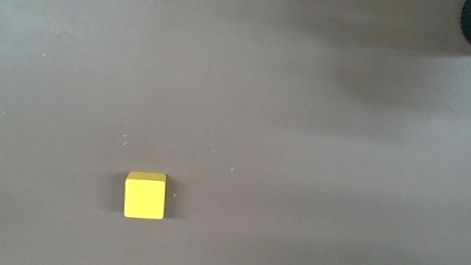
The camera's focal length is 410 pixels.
How wide is the yellow block near 146,186 from the gripper's point of view?
A. 11 cm
B. 5 cm
Answer: B. 5 cm
